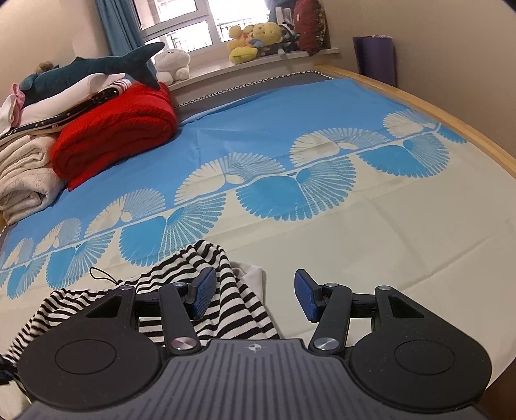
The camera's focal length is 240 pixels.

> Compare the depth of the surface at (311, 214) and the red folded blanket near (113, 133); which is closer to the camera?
The surface at (311, 214)
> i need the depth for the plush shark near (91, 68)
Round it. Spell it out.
Seventy-three centimetres
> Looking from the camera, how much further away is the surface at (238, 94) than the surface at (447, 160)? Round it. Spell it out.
Sixty-three centimetres
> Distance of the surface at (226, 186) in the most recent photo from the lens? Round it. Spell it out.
Fifty-five centimetres
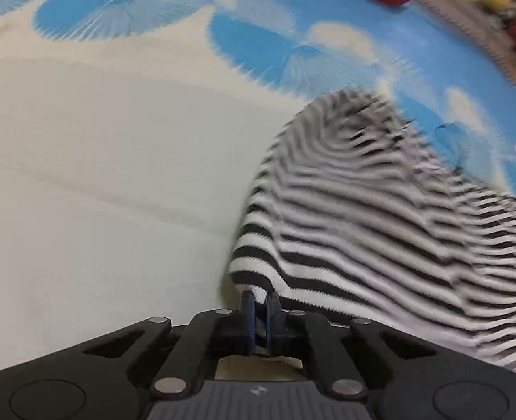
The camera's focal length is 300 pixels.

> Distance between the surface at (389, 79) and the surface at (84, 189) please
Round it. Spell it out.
Forty-eight centimetres
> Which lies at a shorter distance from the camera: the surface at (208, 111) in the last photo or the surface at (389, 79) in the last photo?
The surface at (208, 111) in the last photo
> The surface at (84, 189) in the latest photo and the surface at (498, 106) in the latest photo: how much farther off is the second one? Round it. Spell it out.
Forty-two centimetres
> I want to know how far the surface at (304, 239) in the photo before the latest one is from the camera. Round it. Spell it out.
Thirty-nine centimetres
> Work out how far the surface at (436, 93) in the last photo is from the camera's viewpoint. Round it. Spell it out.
Forty-nine centimetres
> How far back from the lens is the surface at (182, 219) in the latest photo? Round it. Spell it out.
Twenty-four centimetres
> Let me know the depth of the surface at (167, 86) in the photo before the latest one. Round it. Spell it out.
One hundred fourteen centimetres
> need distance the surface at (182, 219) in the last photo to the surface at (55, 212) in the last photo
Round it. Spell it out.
Eleven centimetres
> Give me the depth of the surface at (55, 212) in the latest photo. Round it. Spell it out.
Twenty-one centimetres
